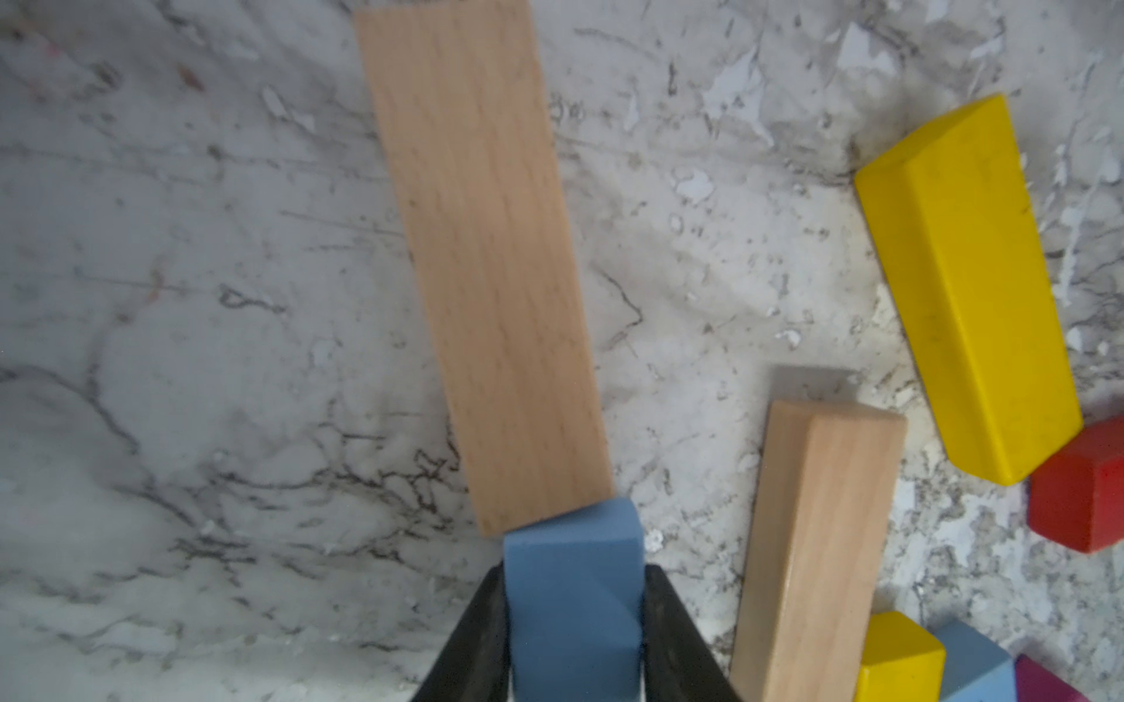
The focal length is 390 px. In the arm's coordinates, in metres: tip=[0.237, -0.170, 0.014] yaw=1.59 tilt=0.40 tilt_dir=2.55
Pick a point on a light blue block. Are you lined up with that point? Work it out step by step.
Light blue block: pixel (575, 632)
Spot straight below the gripper: (567, 580)
Error right in the picture: about -0.002 m
Error up in the picture: about 0.000 m
Picture right, in the arm's axes = (cos(yaw), sin(yaw)) = (cos(1.59), sin(1.59)) = (-0.019, 1.000)
Picture up, in the arm's axes = (-sin(yaw), cos(yaw)) = (-1.000, -0.019)
Move = error right * picture right + error up * picture up = -0.002 * (-0.019, 1.000) + 0.000 * (-1.000, -0.019) = (0.000, -0.002) m
Goal = tip + move = (0.237, -0.170) + (0.000, -0.002) = (0.237, -0.172) m
Length of the move = sqrt(0.000^2 + (-0.002)^2) = 0.002 m
Lined up (within 0.02 m)? 0.002 < 0.02, so yes
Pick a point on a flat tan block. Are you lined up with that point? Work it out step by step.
Flat tan block: pixel (487, 261)
Spot straight below the gripper: (567, 580)
Error right in the picture: about -0.018 m
Error up in the picture: about 0.069 m
Picture right, in the arm's axes = (cos(yaw), sin(yaw)) = (cos(1.59), sin(1.59)) = (-0.019, 1.000)
Picture up, in the arm's axes = (-sin(yaw), cos(yaw)) = (-1.000, -0.019)
Move = error right * picture right + error up * picture up = -0.018 * (-0.019, 1.000) + 0.069 * (-1.000, -0.019) = (-0.069, -0.019) m
Goal = tip + move = (0.237, -0.170) + (-0.069, -0.019) = (0.168, -0.189) m
Length of the move = sqrt((-0.069)^2 + (-0.019)^2) = 0.072 m
Lined up (within 0.02 m)? 0.072 >= 0.02, so no
